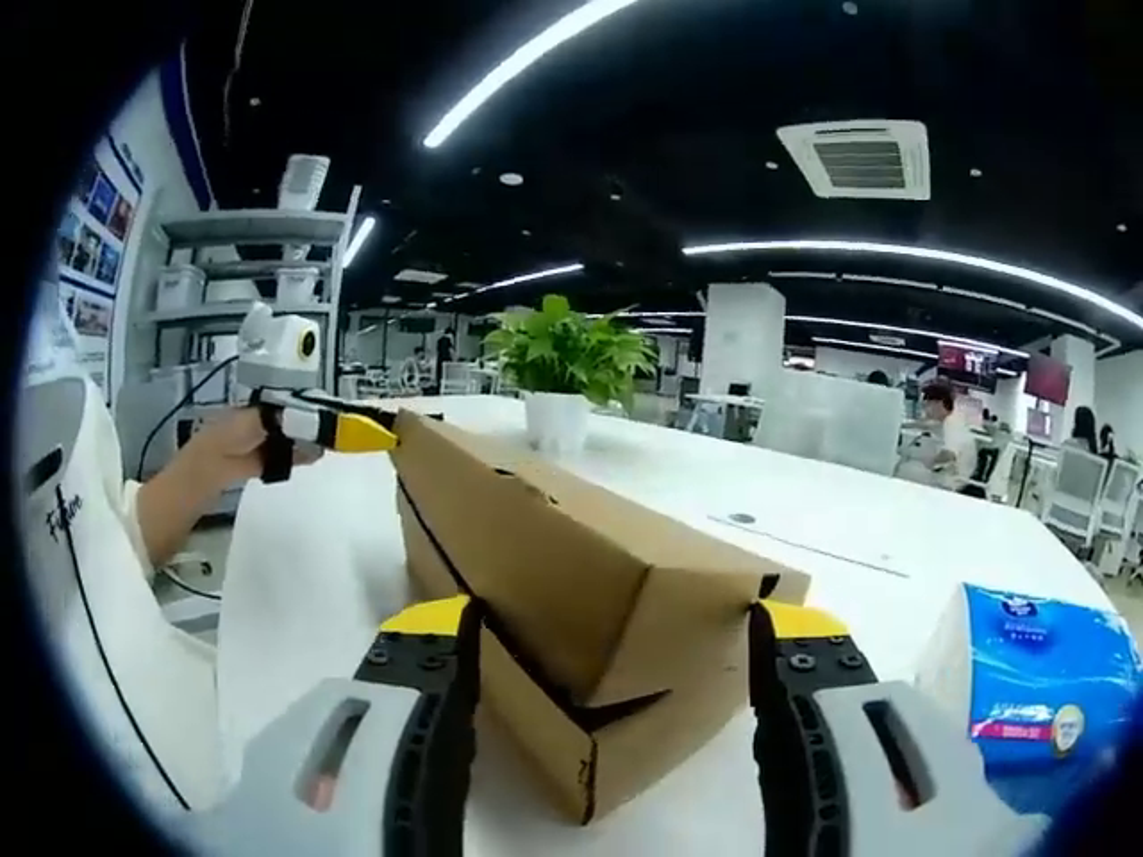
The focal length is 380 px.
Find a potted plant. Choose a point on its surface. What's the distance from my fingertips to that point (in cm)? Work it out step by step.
Where the fingertips would meet: pixel (633, 588), depth ~ 12.8 cm
Potted plant: pixel (565, 357), depth ~ 74.2 cm
Ahead = object depth - fingertip depth = 74.2 - 12.8 = 61.4 cm
Right of the fingertips ~ -8.6 cm
Down from the fingertips ~ -21.0 cm
Total distance = sqrt(ahead**2 + right**2 + down**2) = sqrt(61.4**2 + (-8.6)**2 + (-21.0)**2) = 65.5 cm
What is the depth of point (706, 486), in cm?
64.8
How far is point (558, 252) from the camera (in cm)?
436.3
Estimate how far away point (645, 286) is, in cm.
522.4
